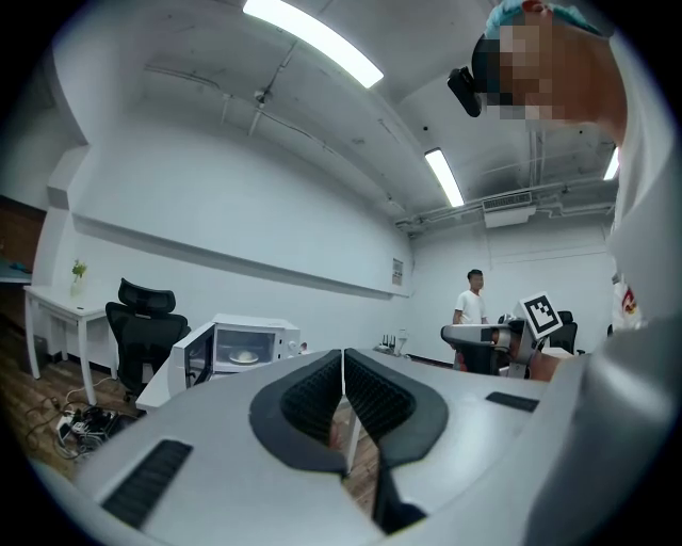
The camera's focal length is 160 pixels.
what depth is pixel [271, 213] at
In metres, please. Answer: 1.7 m
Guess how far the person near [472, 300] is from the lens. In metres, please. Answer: 1.7 m
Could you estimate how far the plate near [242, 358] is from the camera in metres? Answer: 0.7 m
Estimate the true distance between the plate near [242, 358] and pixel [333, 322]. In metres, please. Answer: 1.7 m
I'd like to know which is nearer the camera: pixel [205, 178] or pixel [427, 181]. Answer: Pixel [205, 178]
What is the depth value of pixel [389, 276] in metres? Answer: 3.1 m
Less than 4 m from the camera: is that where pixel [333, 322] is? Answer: Yes
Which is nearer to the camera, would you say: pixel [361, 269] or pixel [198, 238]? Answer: Pixel [198, 238]
